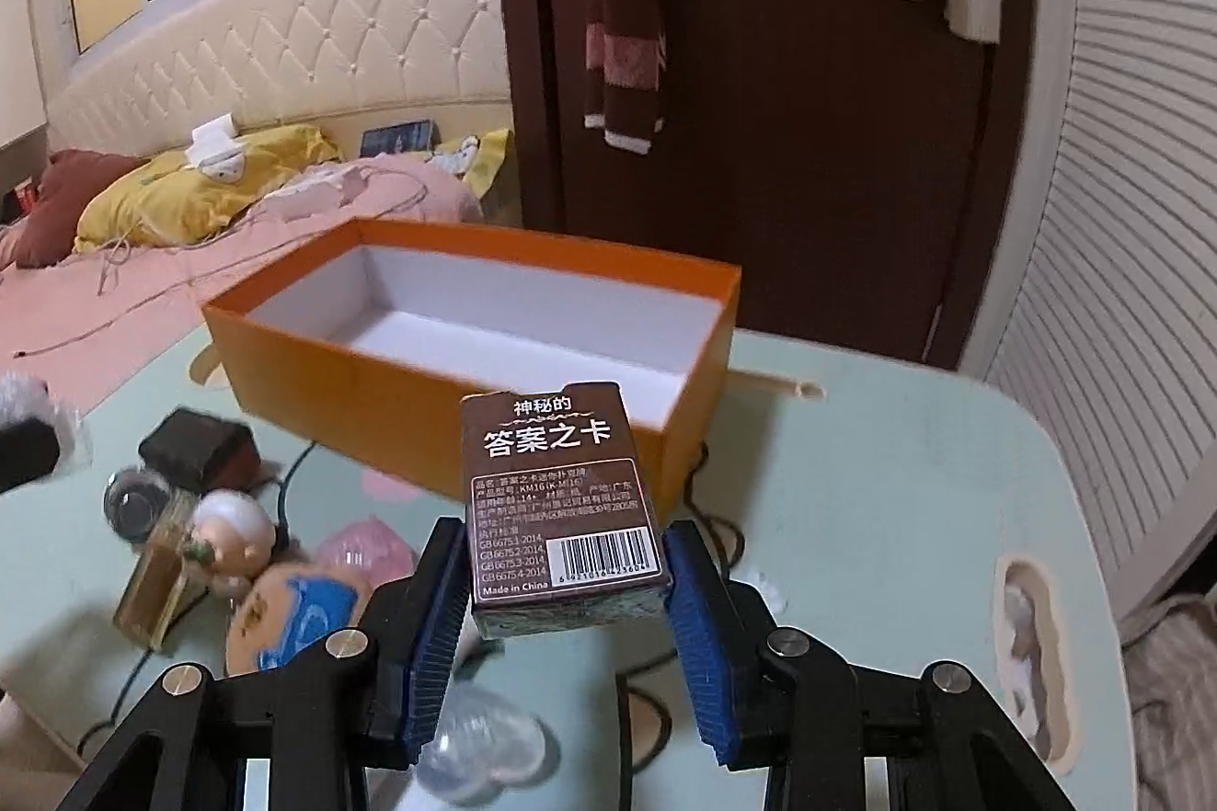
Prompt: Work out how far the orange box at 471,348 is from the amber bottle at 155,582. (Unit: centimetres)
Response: 20.7 centimetres

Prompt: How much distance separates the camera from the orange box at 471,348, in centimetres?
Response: 31.9 centimetres

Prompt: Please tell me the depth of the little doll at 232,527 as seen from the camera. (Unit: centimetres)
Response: 17.8 centimetres

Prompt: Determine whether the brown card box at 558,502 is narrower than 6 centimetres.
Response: Yes

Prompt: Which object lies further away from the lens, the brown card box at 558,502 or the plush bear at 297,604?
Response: The plush bear

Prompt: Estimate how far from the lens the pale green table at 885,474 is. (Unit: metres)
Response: 0.228 metres

